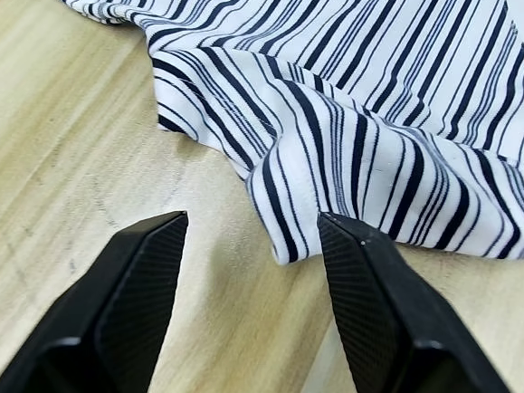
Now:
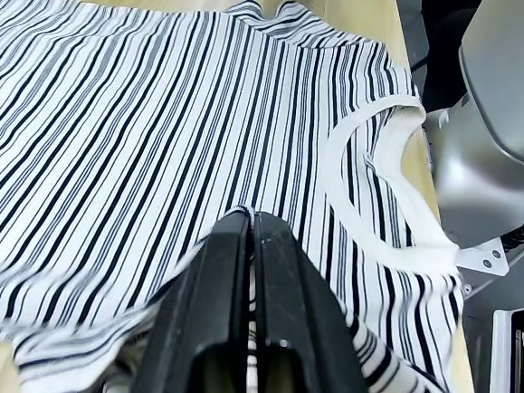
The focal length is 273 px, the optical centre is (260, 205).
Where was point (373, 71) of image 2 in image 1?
out of view
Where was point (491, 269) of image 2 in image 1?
out of view
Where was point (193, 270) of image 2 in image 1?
on the gripper
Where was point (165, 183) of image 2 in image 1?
out of view
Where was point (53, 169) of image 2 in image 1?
out of view
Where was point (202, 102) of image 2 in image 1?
out of view
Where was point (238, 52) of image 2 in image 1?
out of view
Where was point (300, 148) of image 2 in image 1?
out of view
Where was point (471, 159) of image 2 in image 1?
out of view
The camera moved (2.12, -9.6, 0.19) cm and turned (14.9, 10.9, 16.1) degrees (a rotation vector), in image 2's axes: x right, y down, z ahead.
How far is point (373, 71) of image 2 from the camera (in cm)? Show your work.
In image 1: out of view, so can't triangulate
Depth ≈ 28.0 cm
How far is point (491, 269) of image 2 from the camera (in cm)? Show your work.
In image 1: out of view, so can't triangulate
Depth ≈ 30.9 cm
